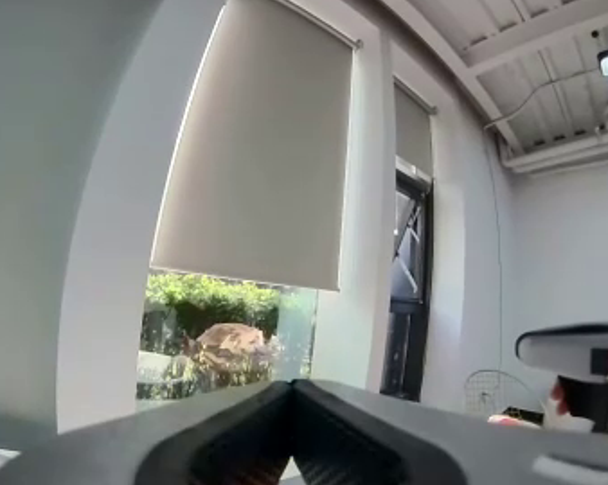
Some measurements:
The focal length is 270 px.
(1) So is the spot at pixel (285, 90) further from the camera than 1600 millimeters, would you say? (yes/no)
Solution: no
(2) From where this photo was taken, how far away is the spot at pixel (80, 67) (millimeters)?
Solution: 642 millimeters
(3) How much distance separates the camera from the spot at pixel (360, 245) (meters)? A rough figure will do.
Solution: 1.15 meters
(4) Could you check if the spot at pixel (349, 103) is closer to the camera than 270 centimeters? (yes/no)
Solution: yes
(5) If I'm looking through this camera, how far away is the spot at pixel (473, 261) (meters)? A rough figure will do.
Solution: 1.66 meters
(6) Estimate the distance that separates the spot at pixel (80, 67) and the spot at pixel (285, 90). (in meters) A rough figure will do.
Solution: 0.82 meters
